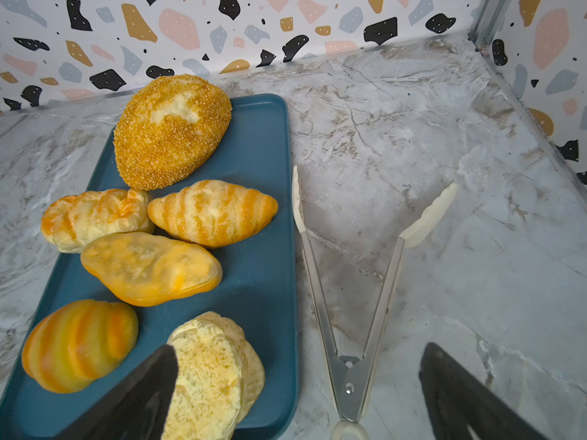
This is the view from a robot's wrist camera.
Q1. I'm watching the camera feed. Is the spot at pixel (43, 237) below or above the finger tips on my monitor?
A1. above

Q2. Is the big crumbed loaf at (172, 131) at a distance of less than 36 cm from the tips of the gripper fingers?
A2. yes

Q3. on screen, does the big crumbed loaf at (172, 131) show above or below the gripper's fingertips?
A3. above

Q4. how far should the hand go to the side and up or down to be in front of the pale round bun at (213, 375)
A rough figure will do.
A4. left 6 cm, then down 8 cm

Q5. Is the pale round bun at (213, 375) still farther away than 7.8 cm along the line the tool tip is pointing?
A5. no

